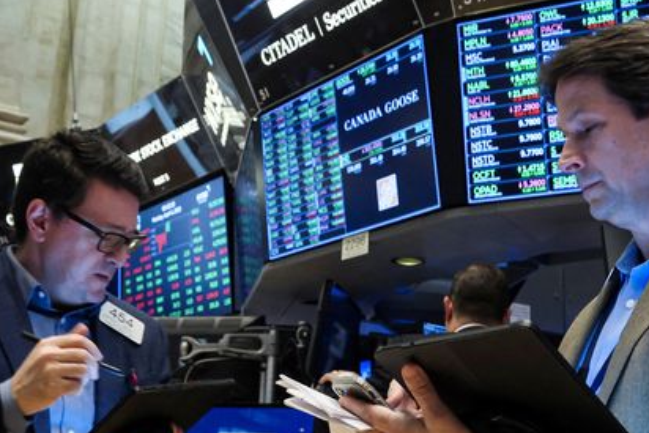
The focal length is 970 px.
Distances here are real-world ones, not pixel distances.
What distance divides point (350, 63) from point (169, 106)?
283 centimetres

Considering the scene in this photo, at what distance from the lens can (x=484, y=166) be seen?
4.28m

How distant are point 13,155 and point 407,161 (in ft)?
19.3

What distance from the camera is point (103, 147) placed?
2499 mm

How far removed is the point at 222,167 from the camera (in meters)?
6.59

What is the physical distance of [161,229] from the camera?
23.4 feet

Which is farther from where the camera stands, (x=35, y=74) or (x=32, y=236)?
(x=35, y=74)

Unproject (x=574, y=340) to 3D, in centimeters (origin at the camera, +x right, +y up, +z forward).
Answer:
(50, -25, 196)

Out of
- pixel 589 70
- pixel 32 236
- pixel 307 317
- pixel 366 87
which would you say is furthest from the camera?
pixel 307 317

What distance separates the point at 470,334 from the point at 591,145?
0.68 meters

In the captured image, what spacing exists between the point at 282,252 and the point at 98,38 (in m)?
8.45

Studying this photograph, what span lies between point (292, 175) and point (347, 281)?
2.42 ft

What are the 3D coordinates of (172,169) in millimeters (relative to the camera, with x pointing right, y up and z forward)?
(-1141, 354, 7298)

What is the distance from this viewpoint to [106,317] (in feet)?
7.92

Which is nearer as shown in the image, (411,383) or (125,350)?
(411,383)

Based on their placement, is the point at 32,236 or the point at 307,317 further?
the point at 307,317

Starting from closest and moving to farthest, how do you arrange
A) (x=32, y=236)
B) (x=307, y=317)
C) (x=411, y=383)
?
(x=411, y=383), (x=32, y=236), (x=307, y=317)

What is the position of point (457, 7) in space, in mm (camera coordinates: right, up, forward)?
(592, 932, 4338)

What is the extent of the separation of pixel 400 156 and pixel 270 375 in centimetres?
123

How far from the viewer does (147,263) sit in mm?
7269

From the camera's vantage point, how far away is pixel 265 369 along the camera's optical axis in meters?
4.74

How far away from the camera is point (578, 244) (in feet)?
15.4

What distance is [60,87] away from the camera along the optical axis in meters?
12.7
